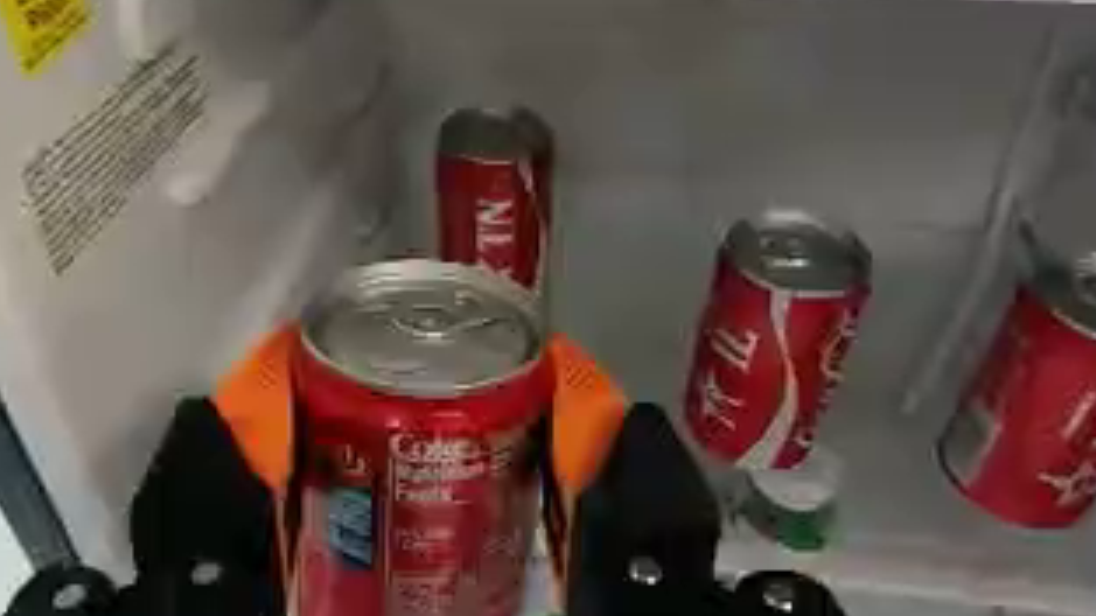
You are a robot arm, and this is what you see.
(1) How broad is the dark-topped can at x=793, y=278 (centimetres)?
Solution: 5.7 cm
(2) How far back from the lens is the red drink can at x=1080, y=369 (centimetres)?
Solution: 29.1 cm
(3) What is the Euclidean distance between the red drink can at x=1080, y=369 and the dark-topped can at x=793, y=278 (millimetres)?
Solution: 98 mm
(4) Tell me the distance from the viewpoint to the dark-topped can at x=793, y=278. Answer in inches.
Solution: 12.9 in
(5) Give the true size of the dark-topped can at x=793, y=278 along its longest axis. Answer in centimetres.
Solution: 11.1 cm
